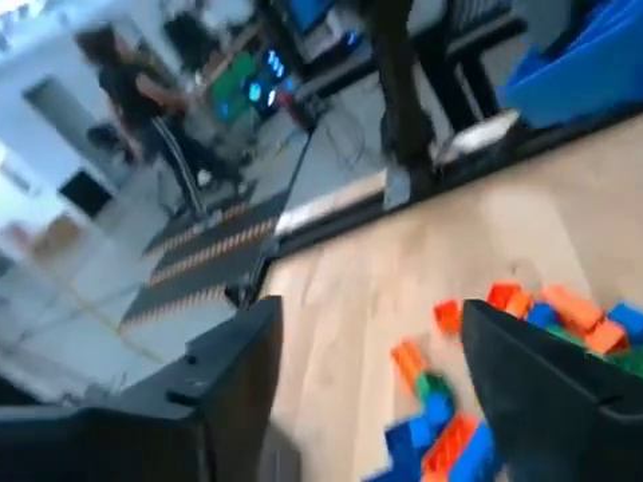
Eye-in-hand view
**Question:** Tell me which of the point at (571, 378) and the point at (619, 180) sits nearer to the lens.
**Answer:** point at (571, 378)

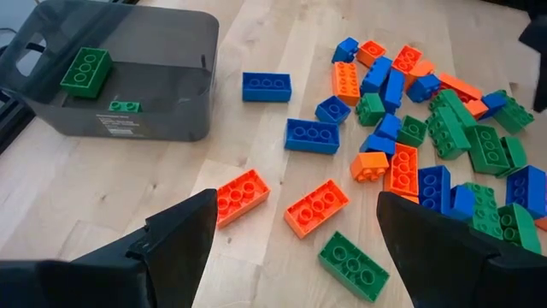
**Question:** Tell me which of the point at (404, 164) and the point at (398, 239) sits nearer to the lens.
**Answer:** point at (398, 239)

